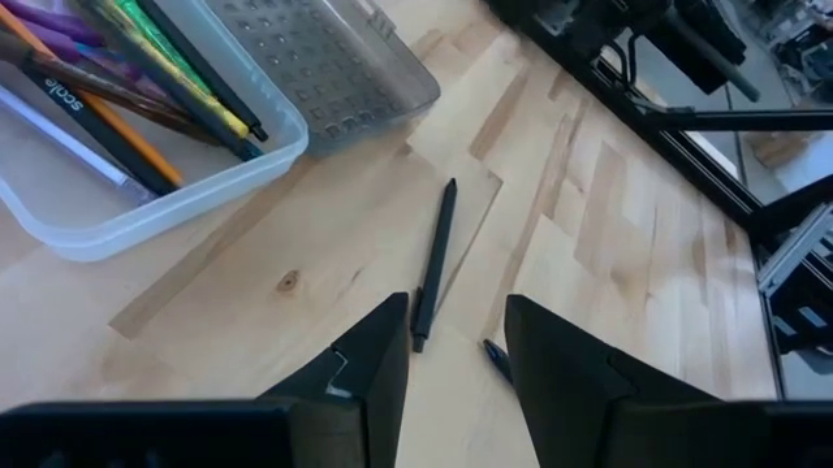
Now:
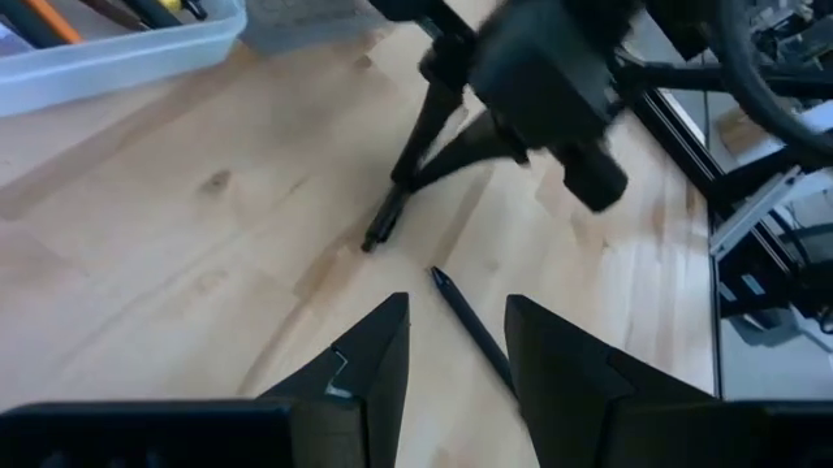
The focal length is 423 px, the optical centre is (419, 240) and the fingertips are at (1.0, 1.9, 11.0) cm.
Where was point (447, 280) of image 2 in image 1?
[499, 351]
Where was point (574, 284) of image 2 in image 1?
[623, 339]
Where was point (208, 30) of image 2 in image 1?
[281, 155]
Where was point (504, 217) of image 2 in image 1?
[547, 282]
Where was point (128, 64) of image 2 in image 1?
[218, 193]
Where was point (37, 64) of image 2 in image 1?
[153, 211]
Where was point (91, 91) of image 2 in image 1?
[188, 217]
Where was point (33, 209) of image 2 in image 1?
[146, 326]
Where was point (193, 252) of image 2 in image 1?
[272, 351]
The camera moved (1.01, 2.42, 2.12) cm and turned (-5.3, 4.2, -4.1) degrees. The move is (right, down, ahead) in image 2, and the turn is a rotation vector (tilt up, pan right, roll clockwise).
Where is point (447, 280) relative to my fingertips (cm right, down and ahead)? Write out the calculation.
In image 1: (499, 351)
Lens distortion: small
Corrected for the turn = (499, 351) rotated by (5.3, -4.2, 4.1) degrees = (460, 313)
Parallax in y = 313 - 280 = 33 px
Pixels from centre = 313 - 240 = 73 px
Depth = (focal length * move down - pixels from centre * move ahead) / parallax = (423 * 2.42 - 73 * 2.12) / 33 = (1023.66 - 154.76) / 33 = 868.9 / 33 = 26.3 cm
Right of the camera = (x - centre x) * depth / focal length = (447 - 419) * 26.3 / 423 = 1.7 cm
Down from the camera = (y - centre y) * depth / focal length = (280 - 240) * 26.3 / 423 = 2.5 cm
From the fingertips = (right, down, depth) - fingertips = (1.7, 2.5, 26.3) - (1.0, 1.9, 11.0) = (0.7, 0.6, 15.3) cm
If I closed now, would that point be between the fingertips? no
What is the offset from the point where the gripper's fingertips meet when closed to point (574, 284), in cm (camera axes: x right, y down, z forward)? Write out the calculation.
In image 1: (623, 339)
Lens distortion: small
Corrected for the turn = (623, 339) rotated by (5.3, -4.2, 4.1) degrees = (577, 309)
Parallax in y = 309 - 284 = 25 px
Pixels from centre = 309 - 240 = 69 px
Depth = (focal length * move down - pixels from centre * move ahead) / parallax = (423 * 2.42 - 69 * 2.12) / 25 = (1023.66 - 146.28) / 25 = 877.38 / 25 = 35.1 cm
Right of the camera = (x - centre x) * depth / focal length = (574 - 419) * 35.1 / 423 = 12.9 cm
Down from the camera = (y - centre y) * depth / focal length = (284 - 240) * 35.1 / 423 = 3.7 cm
From the fingertips = (right, down, depth) - fingertips = (12.9, 3.7, 35.1) - (1.0, 1.9, 11.0) = (11.9, 1.8, 24.1) cm
If I closed now, would that point be between the fingertips? no
